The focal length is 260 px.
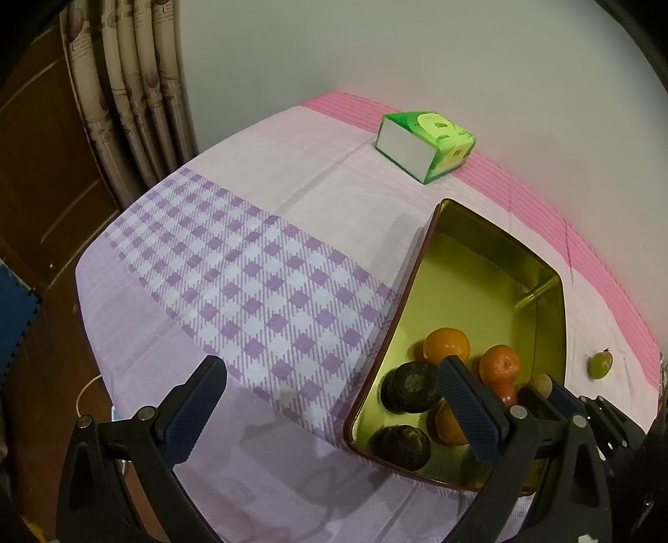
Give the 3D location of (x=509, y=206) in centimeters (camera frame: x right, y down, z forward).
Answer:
(28.4, -12.4, 33.0)

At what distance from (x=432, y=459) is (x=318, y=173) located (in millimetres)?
313

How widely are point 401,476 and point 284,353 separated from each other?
0.130 m

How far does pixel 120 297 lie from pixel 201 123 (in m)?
0.930

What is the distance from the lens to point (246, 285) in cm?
20.5

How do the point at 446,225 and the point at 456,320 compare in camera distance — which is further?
the point at 446,225

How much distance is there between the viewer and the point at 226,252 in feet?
0.721

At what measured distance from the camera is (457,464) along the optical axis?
0.496 ft

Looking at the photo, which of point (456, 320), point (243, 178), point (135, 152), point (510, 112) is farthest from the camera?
point (135, 152)

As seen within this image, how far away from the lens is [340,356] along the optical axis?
0.188 metres

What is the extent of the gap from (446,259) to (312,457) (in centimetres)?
21.9

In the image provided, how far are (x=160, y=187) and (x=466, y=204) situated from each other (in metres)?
0.402

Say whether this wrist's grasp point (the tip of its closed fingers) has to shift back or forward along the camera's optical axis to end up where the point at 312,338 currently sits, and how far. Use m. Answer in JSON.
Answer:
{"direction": "forward", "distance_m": 0.061}

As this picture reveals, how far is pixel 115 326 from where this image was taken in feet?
0.544

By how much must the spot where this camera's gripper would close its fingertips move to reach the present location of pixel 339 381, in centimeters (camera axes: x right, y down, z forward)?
(0.5, 3.7, 4.9)

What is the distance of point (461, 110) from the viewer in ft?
1.176

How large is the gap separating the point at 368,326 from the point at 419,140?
9.41 inches

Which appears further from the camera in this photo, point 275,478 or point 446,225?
point 446,225

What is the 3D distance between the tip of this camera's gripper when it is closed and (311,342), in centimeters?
6.2

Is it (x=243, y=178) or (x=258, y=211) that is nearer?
(x=258, y=211)

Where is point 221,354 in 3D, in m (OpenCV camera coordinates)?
(-0.083, 0.052, 0.174)

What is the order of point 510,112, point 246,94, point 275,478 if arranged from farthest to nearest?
point 246,94 → point 510,112 → point 275,478

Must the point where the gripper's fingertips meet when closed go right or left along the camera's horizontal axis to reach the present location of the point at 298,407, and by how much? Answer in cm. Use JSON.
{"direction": "left", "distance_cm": 2.4}

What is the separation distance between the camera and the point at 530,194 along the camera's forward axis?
0.367m

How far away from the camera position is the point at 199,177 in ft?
0.866

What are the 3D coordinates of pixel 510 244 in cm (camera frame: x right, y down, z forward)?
(18.9, -4.2, 22.3)

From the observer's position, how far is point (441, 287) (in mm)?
229
